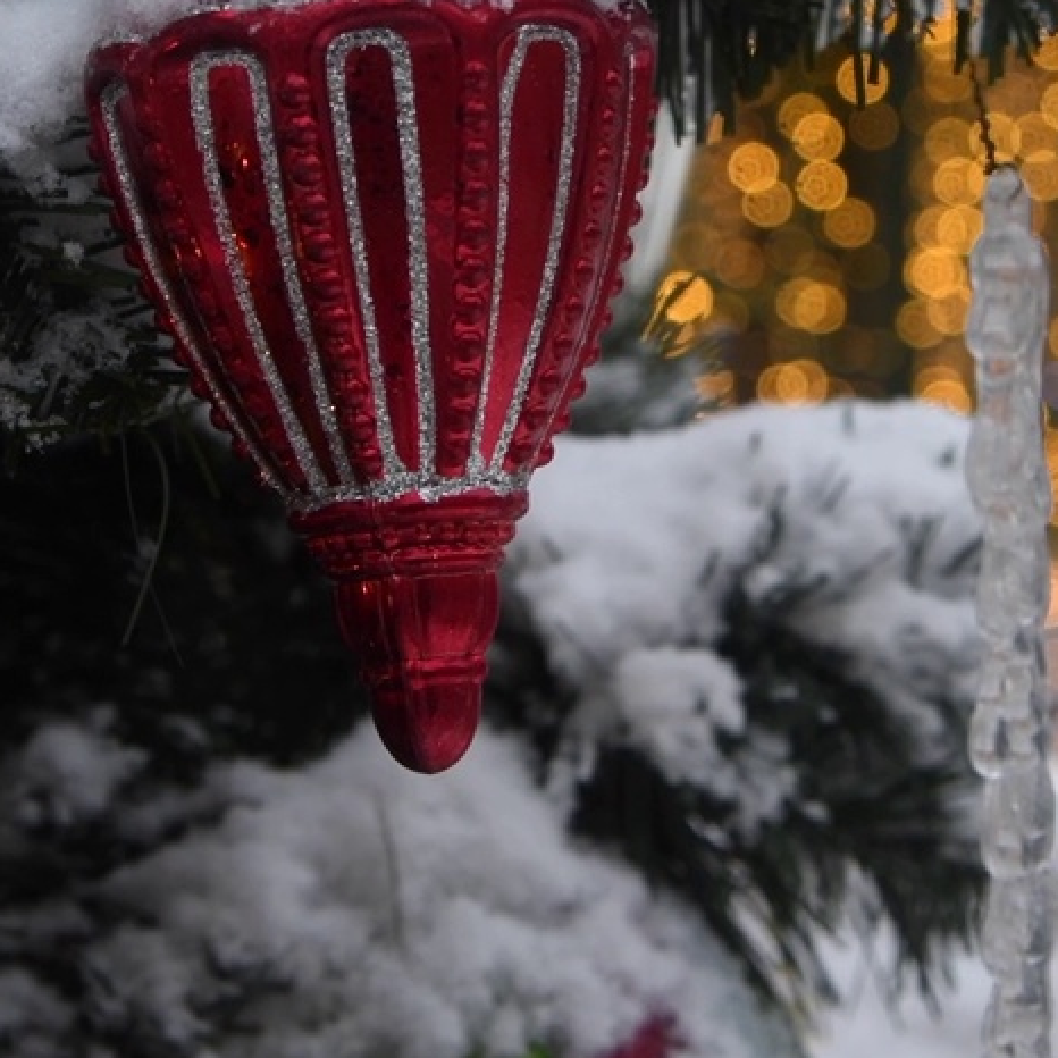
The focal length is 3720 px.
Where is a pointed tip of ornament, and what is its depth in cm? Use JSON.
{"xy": [425, 630], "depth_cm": 49.7}
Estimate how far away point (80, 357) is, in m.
0.513
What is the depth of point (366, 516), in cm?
49.5
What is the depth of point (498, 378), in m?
0.494
